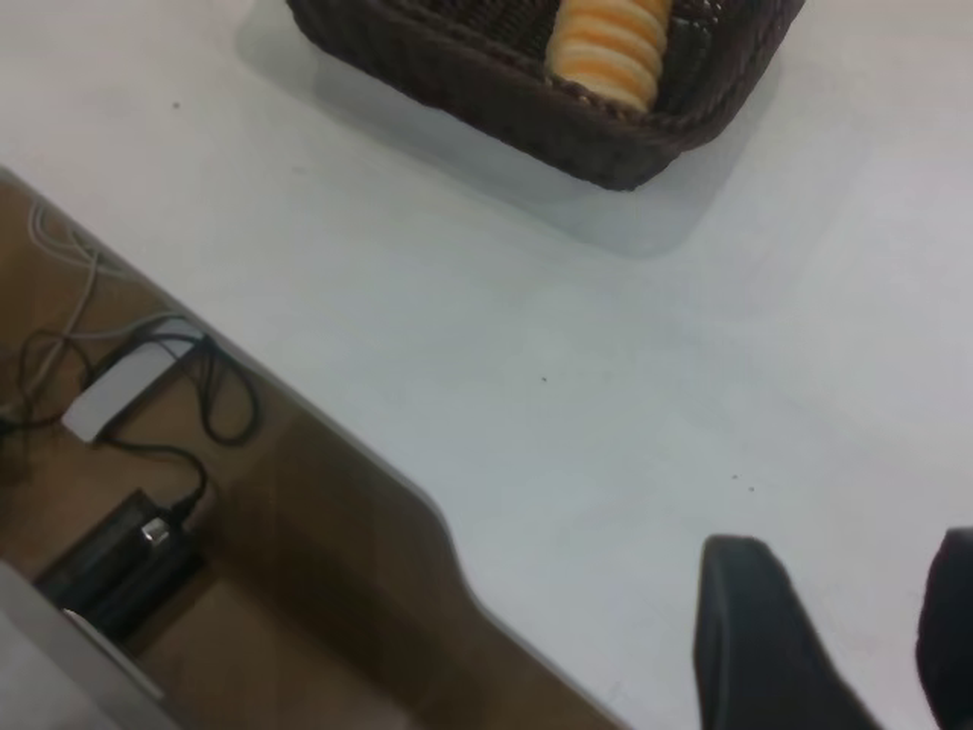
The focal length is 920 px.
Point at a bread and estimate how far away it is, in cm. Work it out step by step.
Position in the image: (605, 46)
Opposite edges: (552, 39), (662, 56)
Apparent size = √((662 - 552)² + (56 - 39)²) = 111 px
Actual size ≈ 6.0 cm
Distance from the camera = focal length × actual size / apparent size = 920 × 6.0 / 111 = 49.7 cm
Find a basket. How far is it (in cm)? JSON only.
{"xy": [467, 57], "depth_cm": 43.9}
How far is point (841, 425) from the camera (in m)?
0.465
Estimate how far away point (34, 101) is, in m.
0.534
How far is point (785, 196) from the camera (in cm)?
52.7
